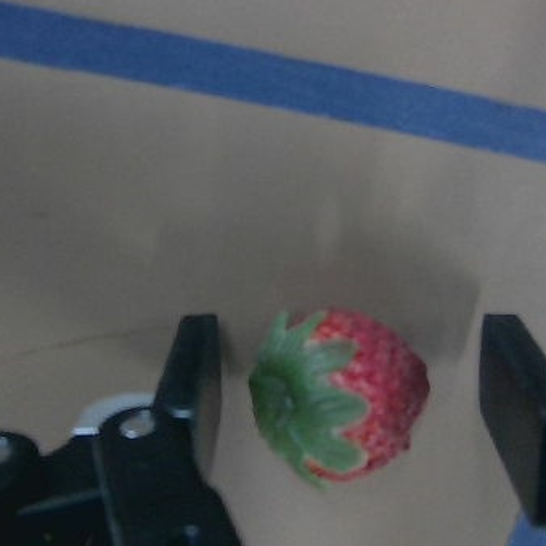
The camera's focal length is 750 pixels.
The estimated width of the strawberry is 0.030 metres.
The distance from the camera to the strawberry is 0.128 metres.
